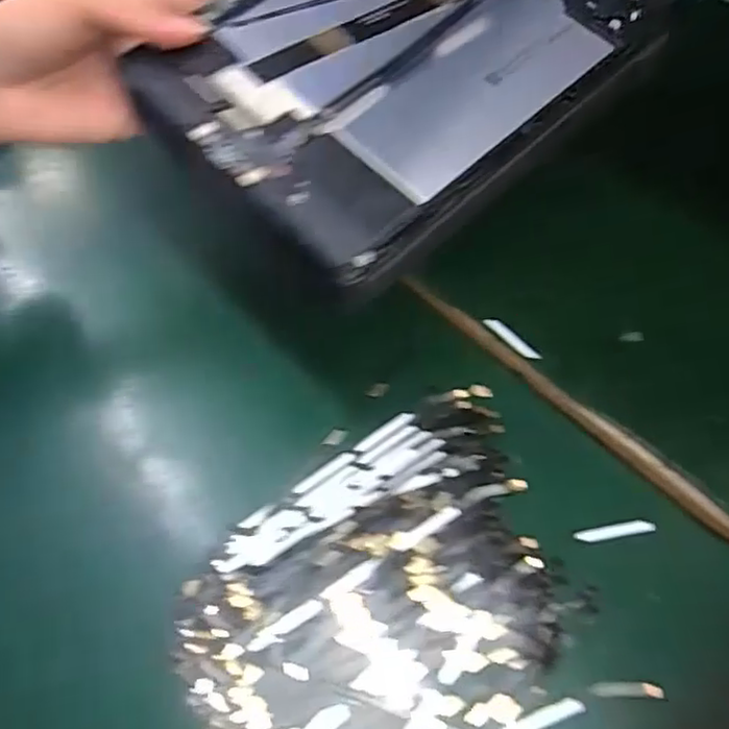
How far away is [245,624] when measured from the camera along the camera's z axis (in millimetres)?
279

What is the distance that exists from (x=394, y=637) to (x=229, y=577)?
0.07 m

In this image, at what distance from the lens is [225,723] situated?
26.1 centimetres

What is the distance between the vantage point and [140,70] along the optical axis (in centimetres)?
27.3

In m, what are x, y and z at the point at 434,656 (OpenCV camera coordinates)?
(0.027, 0.116, 0.278)

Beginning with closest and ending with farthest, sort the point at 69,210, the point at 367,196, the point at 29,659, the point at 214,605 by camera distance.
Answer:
the point at 367,196 → the point at 214,605 → the point at 29,659 → the point at 69,210

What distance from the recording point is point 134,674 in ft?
1.01

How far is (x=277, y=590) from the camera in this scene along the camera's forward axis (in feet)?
0.94

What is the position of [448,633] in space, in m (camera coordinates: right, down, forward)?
(0.034, 0.109, 0.282)

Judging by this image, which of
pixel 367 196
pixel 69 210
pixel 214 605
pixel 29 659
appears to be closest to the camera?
pixel 367 196

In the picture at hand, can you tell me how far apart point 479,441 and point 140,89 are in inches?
8.67

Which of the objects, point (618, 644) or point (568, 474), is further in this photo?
point (568, 474)

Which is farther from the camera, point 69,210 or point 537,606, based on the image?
point 69,210

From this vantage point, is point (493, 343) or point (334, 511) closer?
point (334, 511)

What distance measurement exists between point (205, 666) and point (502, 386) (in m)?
0.19

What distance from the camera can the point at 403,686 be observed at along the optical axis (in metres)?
0.27

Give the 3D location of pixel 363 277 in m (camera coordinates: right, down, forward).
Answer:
(-0.001, -0.032, 0.246)

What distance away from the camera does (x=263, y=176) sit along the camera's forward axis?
0.26m

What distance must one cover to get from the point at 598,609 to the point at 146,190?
32.0 centimetres

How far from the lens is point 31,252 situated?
392 millimetres

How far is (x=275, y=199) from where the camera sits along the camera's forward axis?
0.25 m

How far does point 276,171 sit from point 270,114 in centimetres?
2.9

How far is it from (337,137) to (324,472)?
15.4cm
